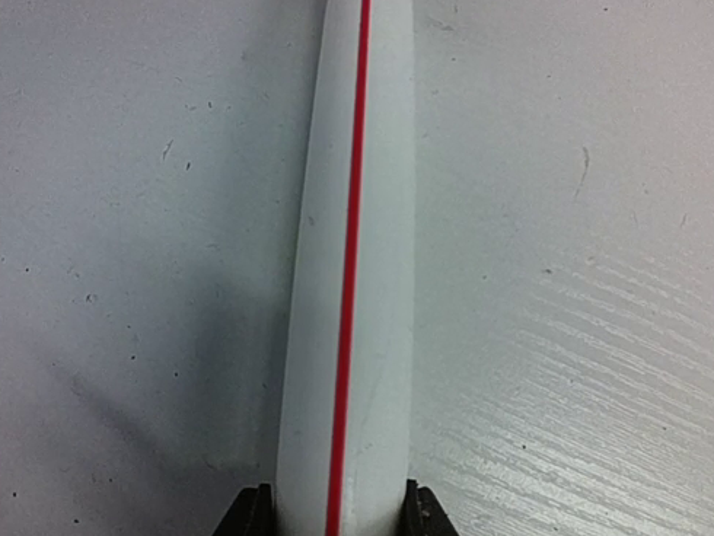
Prompt: The spot at (47, 495) — depth, in cm?
Response: 10.3 cm.

Prompt: How far does the camera sit from the spot at (615, 348), in cm?
Response: 10.7 cm.

Prompt: How much farther off is the spot at (177, 34) than the spot at (710, 118), in cm?
Response: 2.2 cm.

Prompt: Camera distance of the spot at (520, 517), in cm?
Response: 9.6 cm.

Prompt: What is the depth value of the spot at (213, 418), in cm?
Response: 10.8 cm.

Prompt: Work out how far the spot at (362, 248) is from the camera's viewpoint. Use cm.
Response: 10.9 cm.

